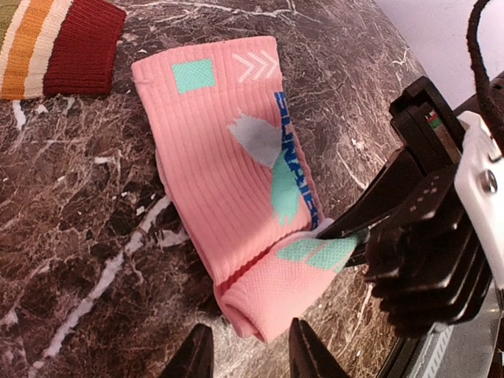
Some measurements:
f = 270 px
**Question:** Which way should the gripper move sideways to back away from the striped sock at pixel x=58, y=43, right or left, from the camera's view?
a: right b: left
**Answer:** a: right

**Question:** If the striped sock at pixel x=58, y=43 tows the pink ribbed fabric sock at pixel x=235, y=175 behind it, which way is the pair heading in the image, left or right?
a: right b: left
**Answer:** b: left

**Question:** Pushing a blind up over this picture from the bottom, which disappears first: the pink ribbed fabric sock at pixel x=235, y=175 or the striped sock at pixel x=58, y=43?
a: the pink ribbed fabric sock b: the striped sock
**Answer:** a: the pink ribbed fabric sock

